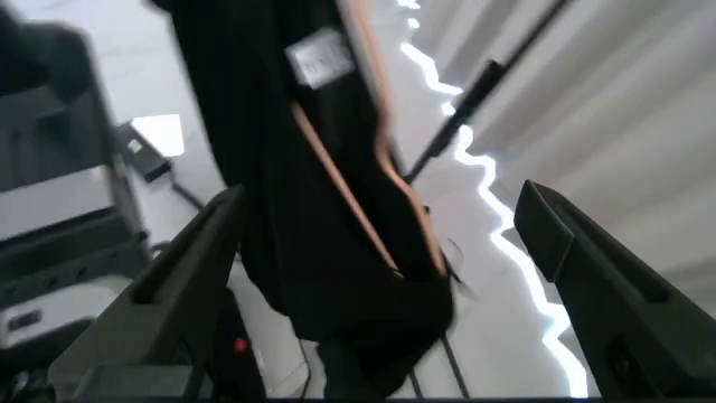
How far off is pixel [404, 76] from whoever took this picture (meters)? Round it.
Maybe 1.54 meters.
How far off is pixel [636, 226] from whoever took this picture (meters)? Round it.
Maybe 0.87 meters.
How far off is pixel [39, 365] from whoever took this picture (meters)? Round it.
Maybe 0.33 meters.
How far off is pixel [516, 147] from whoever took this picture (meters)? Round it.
Maybe 1.20 meters.
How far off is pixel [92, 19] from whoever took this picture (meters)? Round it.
Maybe 1.34 meters.
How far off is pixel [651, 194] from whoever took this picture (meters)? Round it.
Maybe 0.83 meters.
